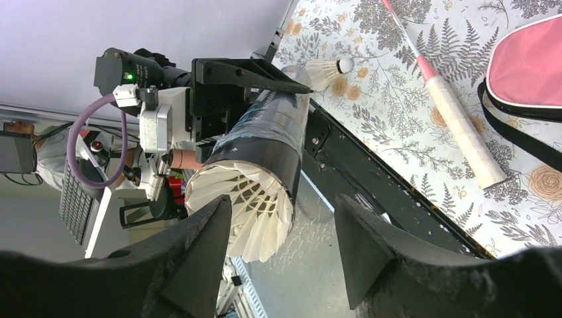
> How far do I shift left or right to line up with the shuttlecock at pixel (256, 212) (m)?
left: 0.016
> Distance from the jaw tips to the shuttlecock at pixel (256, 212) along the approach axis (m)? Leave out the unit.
0.009
